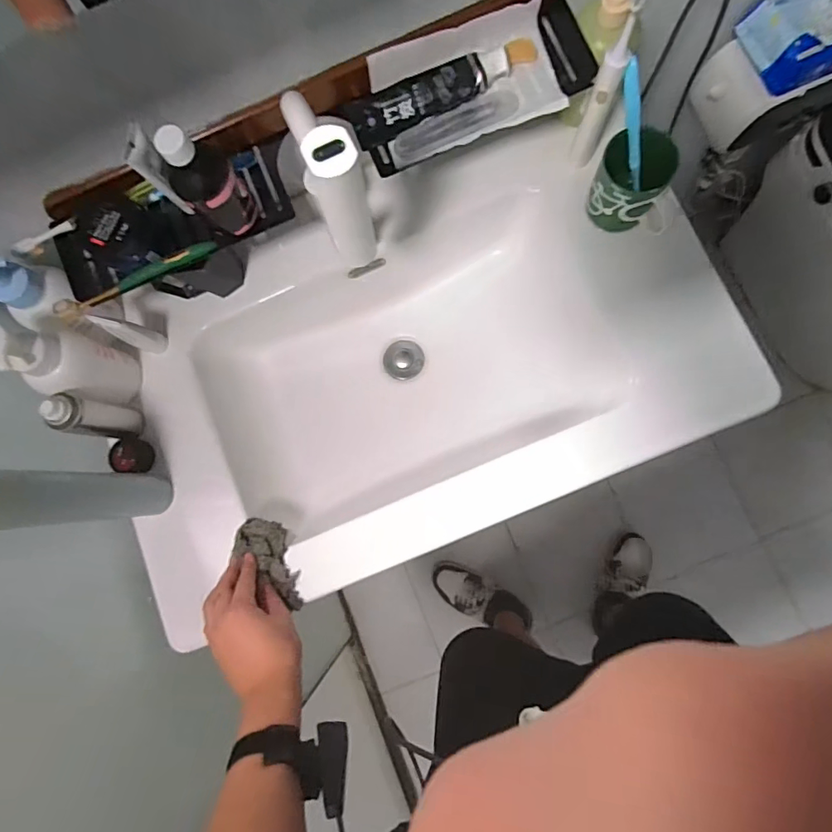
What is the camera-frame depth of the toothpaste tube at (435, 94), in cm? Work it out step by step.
Opposite edges: (354, 131), (506, 55)
Physical span across the view ≈ 18.0 cm
Span in the image = √((506 - 354)² + (131 - 55)²) = 170 px
Focal length ≈ 500 px
Distance = focal length · physical span / span in the image = 500 · 18.0 / 170 = 52.9 cm
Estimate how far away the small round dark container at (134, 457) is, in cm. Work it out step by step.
Opposite edges: (107, 455), (156, 455)
Physical span across the view ≈ 6.2 cm
Span in the image = 156 - 107 = 49 px
Distance = focal length · physical span / span in the image = 500 · 6.2 / 49 = 63.3 cm
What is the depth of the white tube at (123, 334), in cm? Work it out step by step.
Opposite edges: (85, 316), (167, 348)
Physical span across the view ≈ 10.9 cm
Span in the image = √((167 - 85)² + (348 - 316)²) = 88 px
Distance = focal length · physical span / span in the image = 500 · 10.9 / 88 = 61.9 cm
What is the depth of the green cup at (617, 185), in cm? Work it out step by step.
Opposite edges: (655, 128), (608, 232)
Physical span across the view ≈ 13.6 cm
Span in the image = √((655 - 608)² + (232 - 128)²) = 114 px
Distance = focal length · physical span / span in the image = 500 · 13.6 / 114 = 59.6 cm
